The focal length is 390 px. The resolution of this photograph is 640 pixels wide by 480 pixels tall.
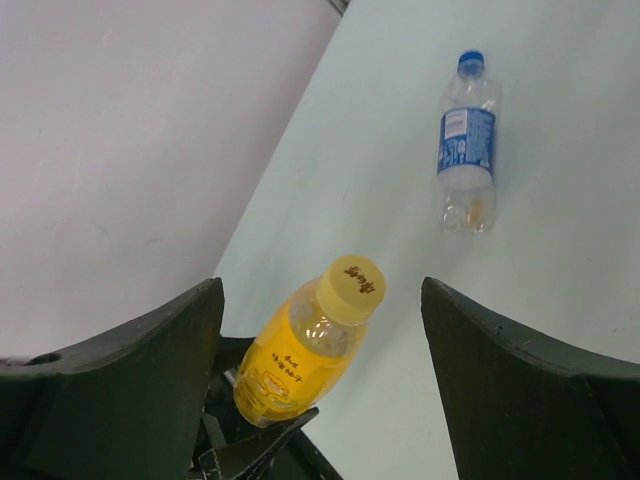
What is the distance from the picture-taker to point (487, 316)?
0.102 meters

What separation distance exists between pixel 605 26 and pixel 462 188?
228mm

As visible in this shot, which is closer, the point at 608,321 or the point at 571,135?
the point at 608,321

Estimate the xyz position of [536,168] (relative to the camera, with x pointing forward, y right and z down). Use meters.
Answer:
(0.418, 0.229, -0.080)

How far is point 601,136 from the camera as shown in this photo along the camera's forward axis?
0.384m

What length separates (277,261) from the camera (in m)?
0.670

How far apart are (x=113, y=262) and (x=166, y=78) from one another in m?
0.349

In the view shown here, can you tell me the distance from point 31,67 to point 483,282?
27.09 inches

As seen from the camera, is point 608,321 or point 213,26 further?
point 213,26

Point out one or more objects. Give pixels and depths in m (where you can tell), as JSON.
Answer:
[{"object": "yellow cap", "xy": [350, 288], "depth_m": 0.191}, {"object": "clear bottle", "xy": [467, 145]}]

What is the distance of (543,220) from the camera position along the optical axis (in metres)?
0.396

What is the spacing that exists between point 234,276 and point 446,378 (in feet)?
2.164

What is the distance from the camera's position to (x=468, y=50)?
0.533 metres

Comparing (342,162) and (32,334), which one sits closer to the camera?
(342,162)

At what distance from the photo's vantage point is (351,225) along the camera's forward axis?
1.899ft

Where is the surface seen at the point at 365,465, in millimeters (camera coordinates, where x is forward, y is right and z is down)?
(442, 47, 254)

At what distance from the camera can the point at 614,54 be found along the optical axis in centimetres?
40.1

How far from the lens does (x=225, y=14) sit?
705mm
